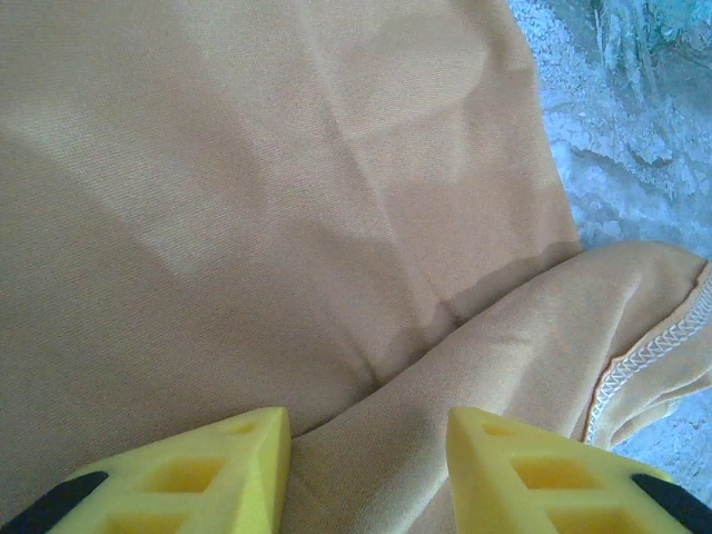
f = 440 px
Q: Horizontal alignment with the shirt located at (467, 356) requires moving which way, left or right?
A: right
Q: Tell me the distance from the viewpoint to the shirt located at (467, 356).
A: around 10.9 cm
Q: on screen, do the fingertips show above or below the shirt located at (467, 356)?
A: below
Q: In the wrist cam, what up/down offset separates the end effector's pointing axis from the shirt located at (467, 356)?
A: 0.5 cm up
